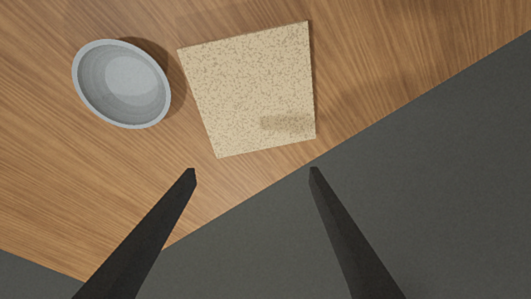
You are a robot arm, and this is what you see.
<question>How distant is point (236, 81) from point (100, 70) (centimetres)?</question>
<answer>roughly 14.5 cm</answer>
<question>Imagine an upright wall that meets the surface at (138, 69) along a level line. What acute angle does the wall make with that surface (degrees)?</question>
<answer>roughly 90 degrees</answer>
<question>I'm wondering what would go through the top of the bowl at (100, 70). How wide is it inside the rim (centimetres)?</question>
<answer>roughly 8.5 cm</answer>
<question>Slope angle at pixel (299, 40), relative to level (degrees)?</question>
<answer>roughly 0 degrees</answer>
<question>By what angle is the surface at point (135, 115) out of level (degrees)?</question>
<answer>roughly 52 degrees</answer>
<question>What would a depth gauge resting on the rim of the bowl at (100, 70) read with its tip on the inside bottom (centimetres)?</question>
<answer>roughly 2.2 cm</answer>
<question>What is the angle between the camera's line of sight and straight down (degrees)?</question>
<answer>roughly 33 degrees</answer>
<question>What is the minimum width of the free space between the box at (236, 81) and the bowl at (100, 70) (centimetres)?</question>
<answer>roughly 1.9 cm</answer>
